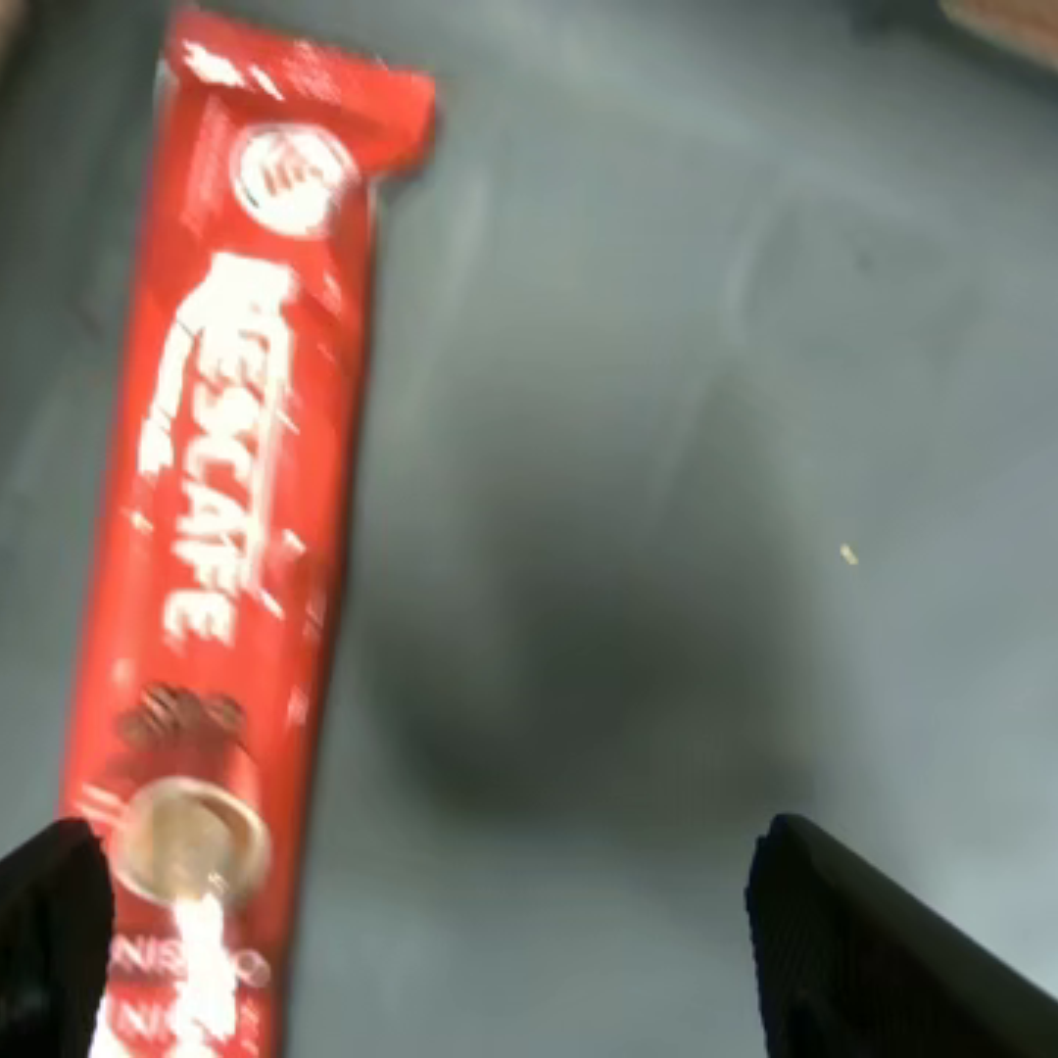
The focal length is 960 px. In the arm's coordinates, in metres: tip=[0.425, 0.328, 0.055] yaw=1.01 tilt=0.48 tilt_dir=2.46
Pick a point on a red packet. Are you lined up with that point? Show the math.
Red packet: at (295, 119)
Spot straight below the gripper: (413, 788)
Error right in the image ~ -0.016 m
Error up in the image ~ 0.087 m
Image right, in the arm's axes = (cos(yaw), sin(yaw)) = (cos(1.01), sin(1.01)) = (0.532, 0.847)
Image up, in the arm's axes = (-sin(yaw), cos(yaw)) = (-0.847, 0.532)
Move = error right * image right + error up * image up = -0.016 * (0.532, 0.847) + 0.087 * (-0.847, 0.532) = (-0.082, 0.033) m
New position = tip + move = (0.425, 0.328) + (-0.082, 0.033) = (0.343, 0.361) m
Length of the move = sqrt((-0.082)**2 + 0.033**2) = 0.088 m
Lined up (within 0.02 m)? 0.088 >= 0.02, so no
